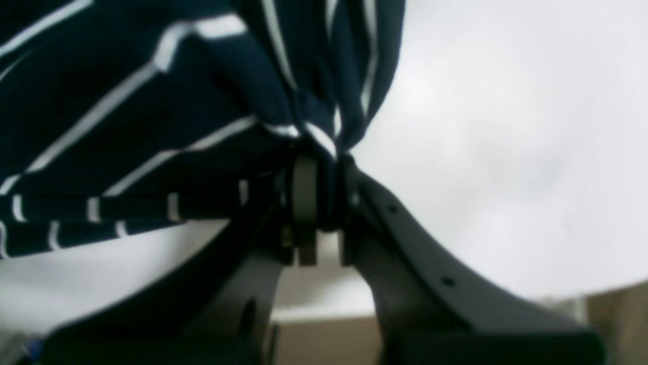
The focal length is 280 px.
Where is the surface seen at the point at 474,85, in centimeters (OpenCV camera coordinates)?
(5.7, -3.7, 10.6)

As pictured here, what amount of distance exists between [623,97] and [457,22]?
7.8 centimetres

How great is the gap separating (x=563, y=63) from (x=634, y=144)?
0.053 m

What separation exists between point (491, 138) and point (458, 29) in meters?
0.044

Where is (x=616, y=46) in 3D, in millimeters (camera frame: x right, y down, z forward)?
(113, -53, 105)

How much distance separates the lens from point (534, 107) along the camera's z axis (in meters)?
0.110

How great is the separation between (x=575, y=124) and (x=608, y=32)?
3.5 cm

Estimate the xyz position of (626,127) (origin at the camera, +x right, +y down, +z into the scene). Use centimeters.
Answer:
(12.8, -2.4, 11.6)

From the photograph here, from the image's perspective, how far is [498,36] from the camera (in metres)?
0.101

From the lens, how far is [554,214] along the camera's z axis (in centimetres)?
12.6

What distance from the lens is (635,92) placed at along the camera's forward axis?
111 mm

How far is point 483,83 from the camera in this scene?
0.106 metres

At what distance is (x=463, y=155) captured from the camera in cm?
11.5

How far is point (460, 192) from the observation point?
4.73 inches

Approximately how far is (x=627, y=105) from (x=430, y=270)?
12.6 centimetres

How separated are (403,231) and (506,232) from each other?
0.084 meters

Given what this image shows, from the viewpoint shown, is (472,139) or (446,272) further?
(472,139)

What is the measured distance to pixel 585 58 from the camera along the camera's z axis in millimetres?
106

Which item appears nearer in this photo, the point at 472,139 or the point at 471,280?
the point at 471,280

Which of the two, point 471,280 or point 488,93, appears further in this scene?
point 488,93

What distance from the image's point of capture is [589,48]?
10.4 centimetres
